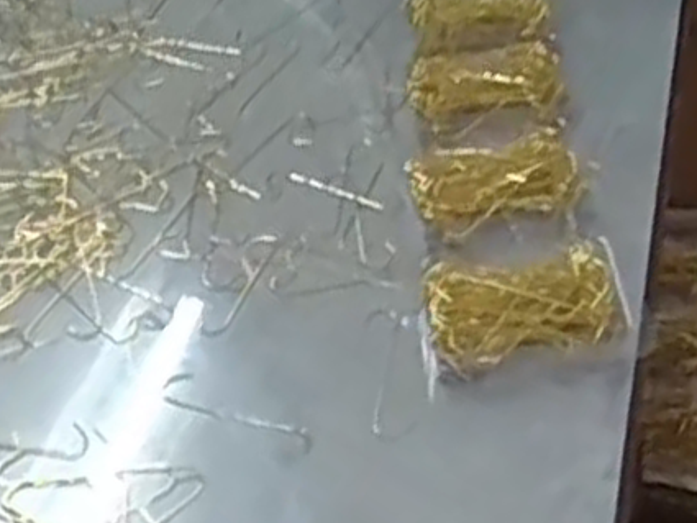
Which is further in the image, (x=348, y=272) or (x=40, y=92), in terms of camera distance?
(x=40, y=92)

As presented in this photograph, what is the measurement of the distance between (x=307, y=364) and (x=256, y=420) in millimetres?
31

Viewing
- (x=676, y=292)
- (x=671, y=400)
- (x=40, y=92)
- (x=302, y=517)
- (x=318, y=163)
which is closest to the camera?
(x=302, y=517)

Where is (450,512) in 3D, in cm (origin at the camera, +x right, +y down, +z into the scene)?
(3.5, 8.7, 41.5)

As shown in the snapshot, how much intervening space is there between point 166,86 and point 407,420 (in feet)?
0.798

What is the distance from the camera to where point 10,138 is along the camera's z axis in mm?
578

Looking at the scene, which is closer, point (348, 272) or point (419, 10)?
point (348, 272)

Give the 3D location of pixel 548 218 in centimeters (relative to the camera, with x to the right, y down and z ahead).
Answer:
(8.6, -1.8, 51.2)

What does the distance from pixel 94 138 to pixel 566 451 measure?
0.916ft

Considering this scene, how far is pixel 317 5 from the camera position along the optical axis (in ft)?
2.177

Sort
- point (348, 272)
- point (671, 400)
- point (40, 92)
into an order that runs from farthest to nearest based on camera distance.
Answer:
point (671, 400), point (40, 92), point (348, 272)

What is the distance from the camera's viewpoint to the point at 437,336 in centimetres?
45.7

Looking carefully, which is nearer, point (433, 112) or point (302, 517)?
point (302, 517)

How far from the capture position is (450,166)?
0.515 m

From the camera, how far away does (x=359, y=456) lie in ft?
1.417

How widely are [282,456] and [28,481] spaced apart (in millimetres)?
90

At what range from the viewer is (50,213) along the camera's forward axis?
537 millimetres

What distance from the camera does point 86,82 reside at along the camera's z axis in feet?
2.001

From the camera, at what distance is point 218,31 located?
640 millimetres

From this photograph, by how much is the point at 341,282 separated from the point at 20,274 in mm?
135

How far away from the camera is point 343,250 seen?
0.514 meters

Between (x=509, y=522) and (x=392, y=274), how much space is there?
0.121 meters

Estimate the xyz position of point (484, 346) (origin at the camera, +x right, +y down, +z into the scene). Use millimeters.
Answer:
(51, 32, 447)
